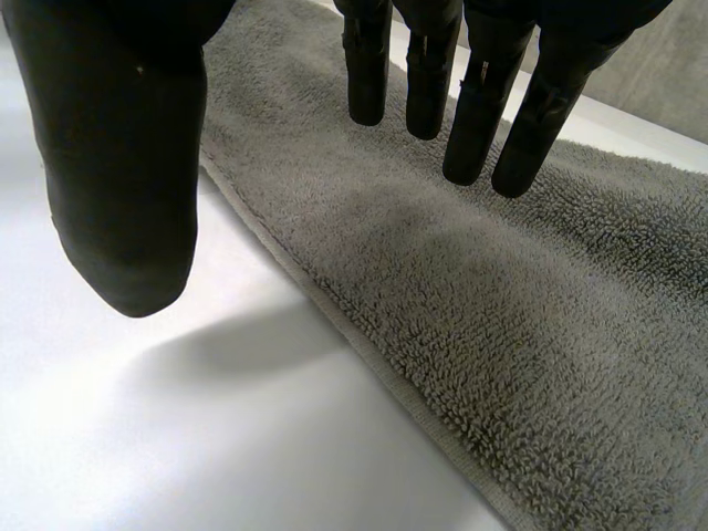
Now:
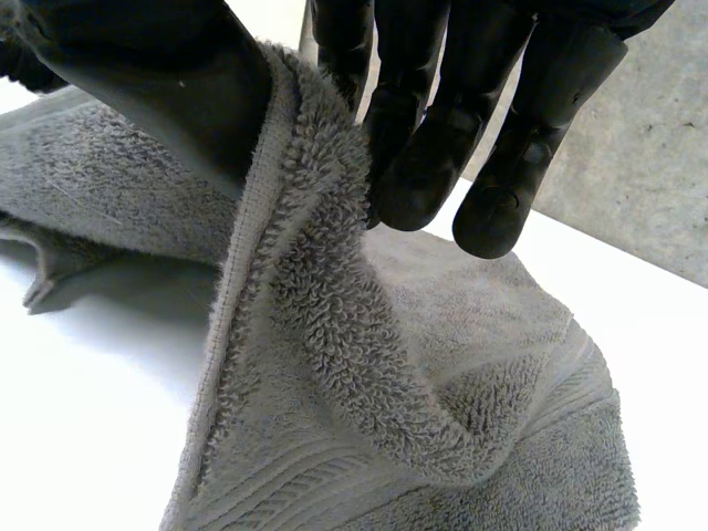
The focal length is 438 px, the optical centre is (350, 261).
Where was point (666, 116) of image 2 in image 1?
out of view
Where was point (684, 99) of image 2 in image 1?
out of view
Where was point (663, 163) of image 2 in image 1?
out of view
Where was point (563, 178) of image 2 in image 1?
[665, 73]
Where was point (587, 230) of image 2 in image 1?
[687, 132]
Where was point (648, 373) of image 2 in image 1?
out of view
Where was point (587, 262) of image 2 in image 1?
[690, 161]
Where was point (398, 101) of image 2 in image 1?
moved
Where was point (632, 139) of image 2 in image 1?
out of view
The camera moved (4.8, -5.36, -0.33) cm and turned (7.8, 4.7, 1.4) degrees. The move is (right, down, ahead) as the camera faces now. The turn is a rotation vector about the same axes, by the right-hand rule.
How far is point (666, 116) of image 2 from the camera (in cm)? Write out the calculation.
Same point in image 1: out of view, so can't triangulate
Estimated depth ~ 52.3 cm
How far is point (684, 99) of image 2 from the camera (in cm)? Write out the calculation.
Same point in image 1: out of view, so can't triangulate
Estimated depth ~ 50.8 cm
